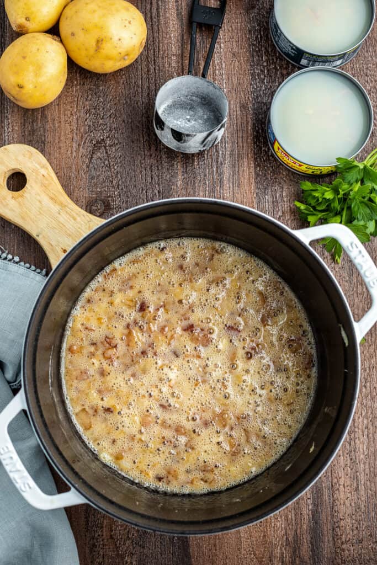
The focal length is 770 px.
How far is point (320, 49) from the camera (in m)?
0.576
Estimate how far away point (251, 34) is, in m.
0.599
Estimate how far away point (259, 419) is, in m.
0.552
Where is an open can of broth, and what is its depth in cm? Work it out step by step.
Position in the image: (319, 120)
Edge pixels: (281, 163), (354, 79)
Apparent size = √((354 − 281)² + (163 − 79)²) = 111 px
Physical size ≈ 8.2 cm
Depth = focal length × physical size / apparent size = 770 × 8.2 / 111 = 56.9 cm
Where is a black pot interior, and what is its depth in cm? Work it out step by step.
Position in the image: (308, 439)
Edge pixels: (77, 489), (308, 249)
Apparent size = √((308 − 77)² + (489 − 249)²) = 333 px
Physical size ≈ 22.8 cm
Depth = focal length × physical size / apparent size = 770 × 22.8 / 333 = 52.7 cm
